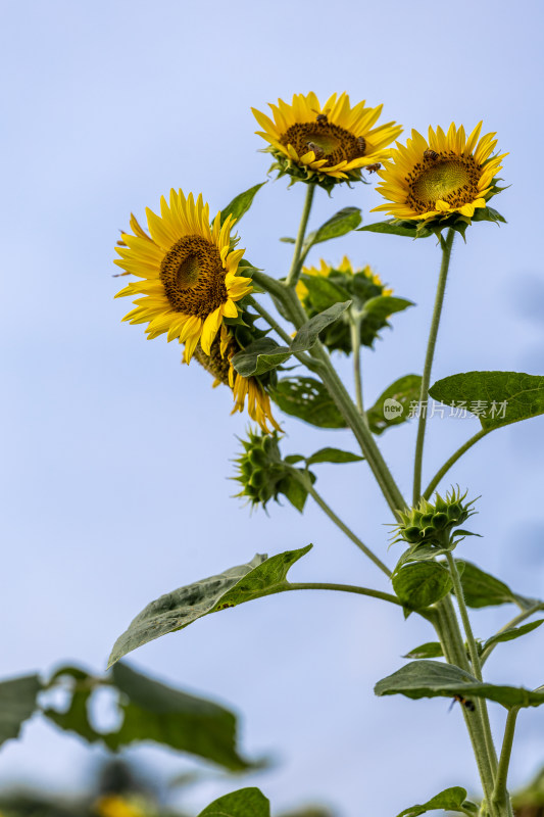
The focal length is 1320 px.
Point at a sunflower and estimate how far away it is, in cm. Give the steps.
Pixel: (183, 273)
Edge pixels: (172, 189), (189, 361)
Apparent size = sqrt((189 - 172)^2 + (361 - 189)^2) = 173 px
Real size: about 13.2 cm
Depth = focal length * real size / apparent size = 1320 * 13.2 / 173 = 100.7 cm
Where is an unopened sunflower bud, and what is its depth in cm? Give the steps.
Pixel: (434, 520)
Edge pixels: (394, 539), (473, 502)
Apparent size = sqrt((473 - 394)^2 + (539 - 502)^2) = 87 px
Real size: about 6.1 cm
Depth = focal length * real size / apparent size = 1320 * 6.1 / 87 = 92.6 cm
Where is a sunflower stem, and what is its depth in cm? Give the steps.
Pixel: (429, 363)
Edge pixels: (412, 501), (449, 230)
Apparent size = sqrt((449 - 412)^2 + (501 - 230)^2) = 274 px
Real size: about 21.0 cm
Depth = focal length * real size / apparent size = 1320 * 21.0 / 274 = 101.2 cm
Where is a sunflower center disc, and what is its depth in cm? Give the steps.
Pixel: (323, 141)
Edge pixels: (285, 133), (363, 151)
Apparent size = sqrt((363 - 285)^2 + (151 - 133)^2) = 80 px
Real size: about 6.6 cm
Depth = focal length * real size / apparent size = 1320 * 6.6 / 80 = 108.9 cm
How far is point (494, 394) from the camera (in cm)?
99.3
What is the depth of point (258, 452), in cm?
109.4
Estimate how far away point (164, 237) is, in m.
1.023
